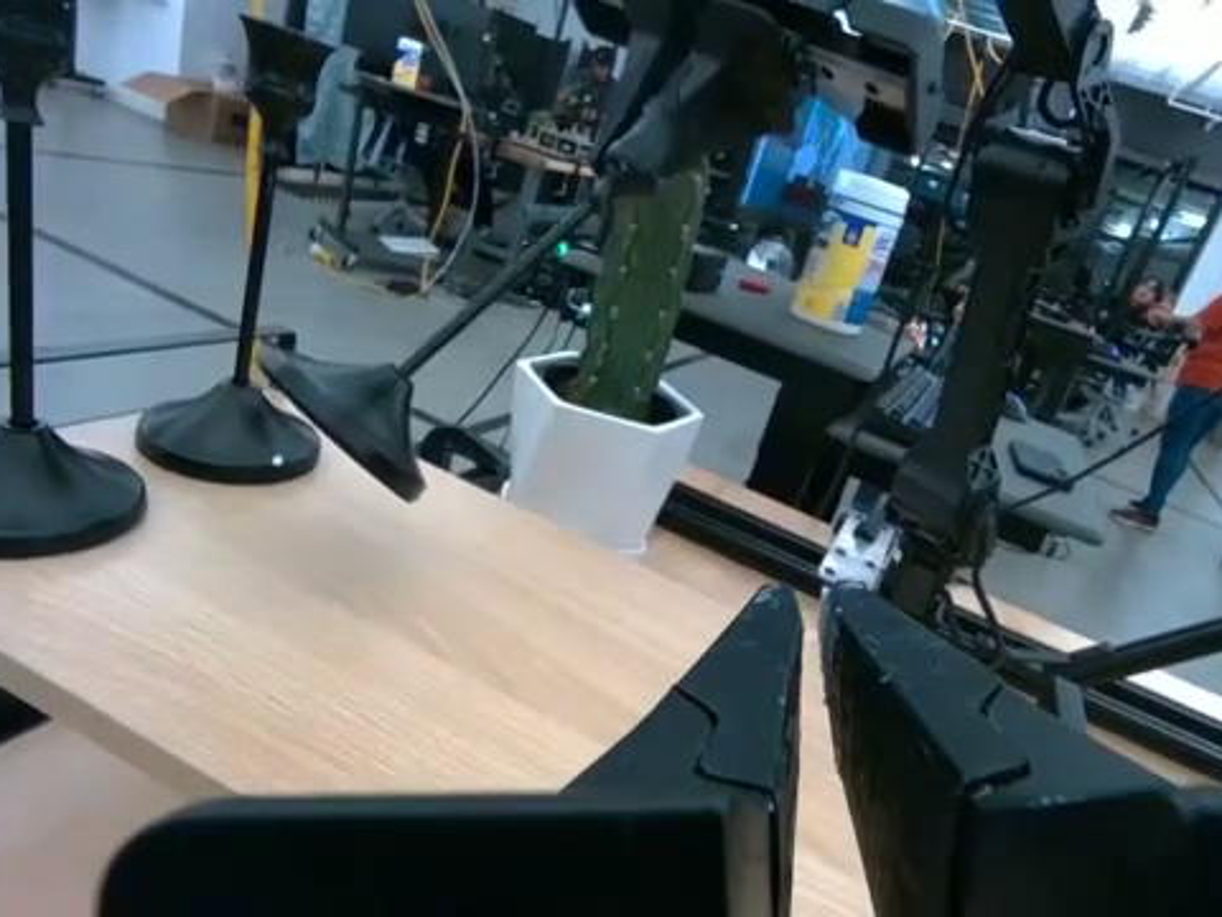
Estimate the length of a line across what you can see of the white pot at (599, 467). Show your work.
Physical size ≈ 12.9 cm
Edge pixels: (513, 419), (675, 479)
Size in the image = √((675 − 513)² + (479 − 419)²) = 173 px
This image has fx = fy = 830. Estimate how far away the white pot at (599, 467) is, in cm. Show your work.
Distance = focal length × physical size / size in the image = 830 × 12.9 / 173 = 61.9 cm
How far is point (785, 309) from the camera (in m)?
1.22
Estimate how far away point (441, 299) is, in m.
4.42
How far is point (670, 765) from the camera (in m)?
0.06
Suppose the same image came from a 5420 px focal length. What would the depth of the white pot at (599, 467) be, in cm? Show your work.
Distance = focal length × physical size / size in the image = 5420 × 12.9 / 173 = 404.2 cm
